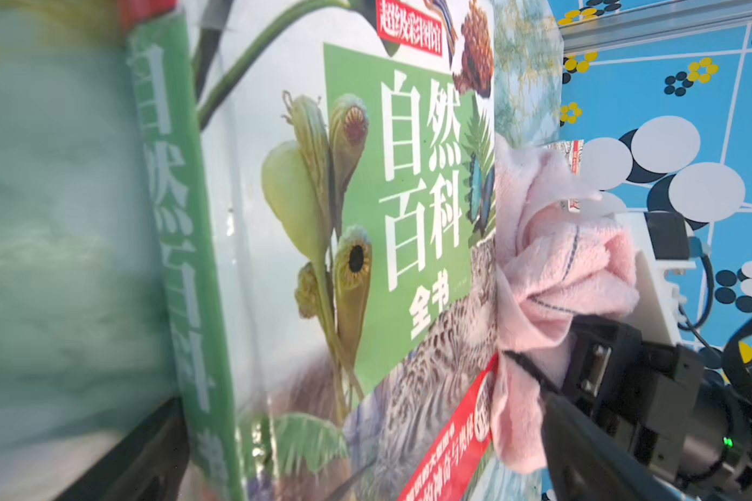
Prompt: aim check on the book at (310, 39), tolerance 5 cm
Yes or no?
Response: no

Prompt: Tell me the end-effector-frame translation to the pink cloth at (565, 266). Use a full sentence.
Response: Using the gripper's own axes, the move from the fingertips to the pink cloth at (565, 266) is 12.4 cm right, 3.7 cm down and 11.7 cm forward.

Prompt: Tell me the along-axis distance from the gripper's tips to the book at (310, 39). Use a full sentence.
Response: The gripper's remaining advance to be level with the book at (310, 39) is 4.2 cm.

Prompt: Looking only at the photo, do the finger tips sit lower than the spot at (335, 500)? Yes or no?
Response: No.

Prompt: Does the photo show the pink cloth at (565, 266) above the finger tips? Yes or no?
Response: Yes.

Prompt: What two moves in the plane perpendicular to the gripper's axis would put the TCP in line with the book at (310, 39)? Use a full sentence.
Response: To center the book at (310, 39) on the tool axis, the gripper moves 1.3 cm left and 8.3 cm up.

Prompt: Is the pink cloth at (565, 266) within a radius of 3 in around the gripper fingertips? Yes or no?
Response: no

